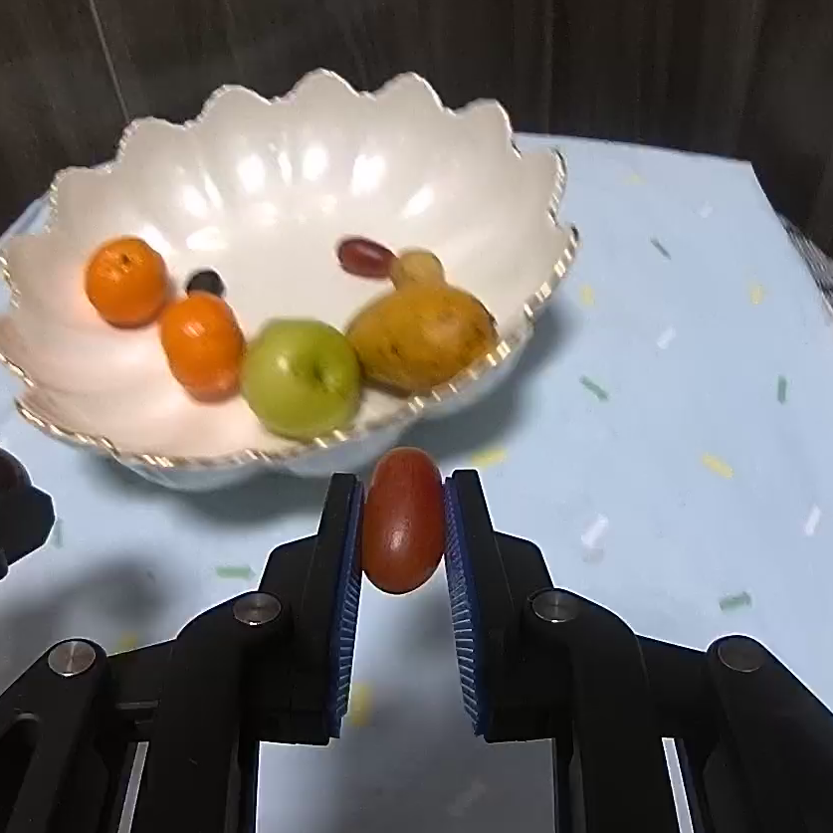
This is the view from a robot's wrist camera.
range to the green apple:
8.9 inches
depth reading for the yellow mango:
9.0 inches
